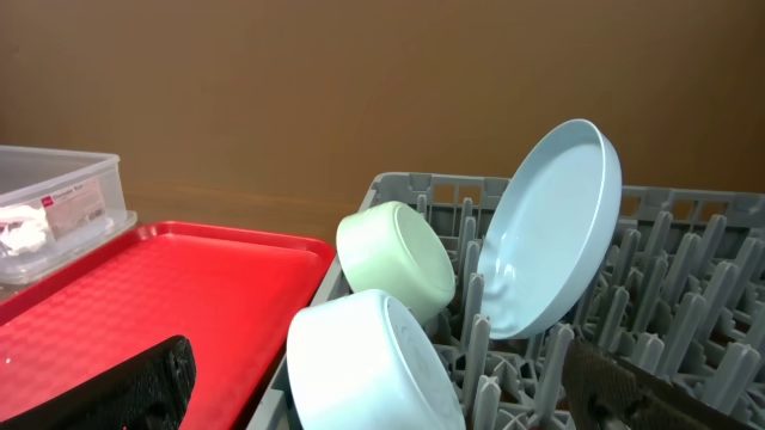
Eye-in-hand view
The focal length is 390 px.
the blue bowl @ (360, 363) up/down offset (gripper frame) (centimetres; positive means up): -6.6
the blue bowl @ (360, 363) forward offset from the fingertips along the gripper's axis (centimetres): 6.2
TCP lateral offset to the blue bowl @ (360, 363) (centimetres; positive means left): 0.9
